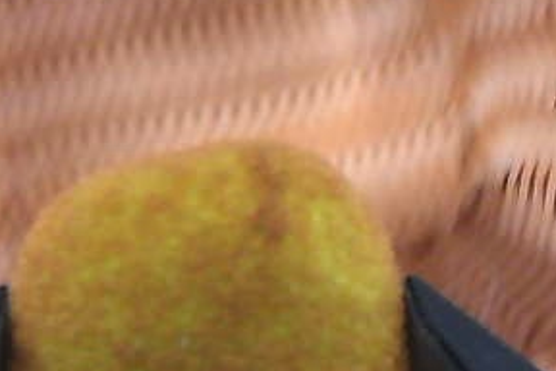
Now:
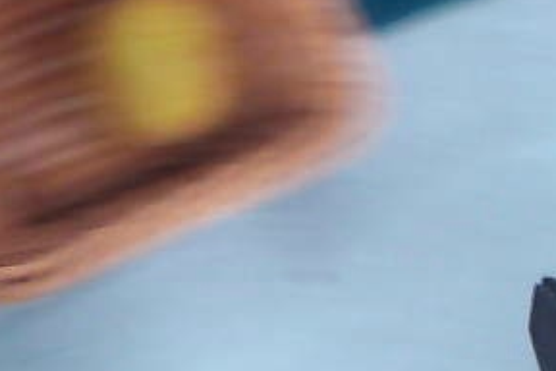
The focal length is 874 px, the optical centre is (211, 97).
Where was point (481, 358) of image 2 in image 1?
out of view
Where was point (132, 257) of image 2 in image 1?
out of view
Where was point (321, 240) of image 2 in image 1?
out of view
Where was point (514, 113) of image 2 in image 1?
out of view
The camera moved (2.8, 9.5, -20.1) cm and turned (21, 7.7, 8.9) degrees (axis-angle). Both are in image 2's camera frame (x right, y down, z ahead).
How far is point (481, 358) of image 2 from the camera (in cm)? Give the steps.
In image 1: out of view, so can't triangulate
Depth by eye ≈ 40.7 cm
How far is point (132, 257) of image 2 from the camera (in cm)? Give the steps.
In image 1: out of view, so can't triangulate
Depth by eye ≈ 41.2 cm
